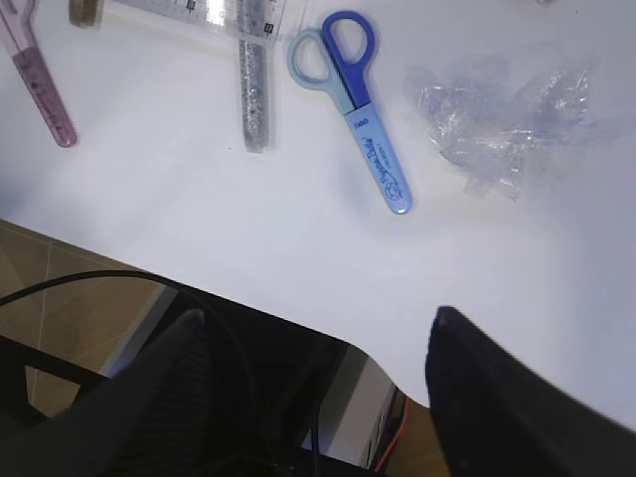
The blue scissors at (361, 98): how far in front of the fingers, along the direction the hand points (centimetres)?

19.0 centimetres

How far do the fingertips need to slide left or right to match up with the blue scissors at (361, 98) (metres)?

0.031 metres to the right

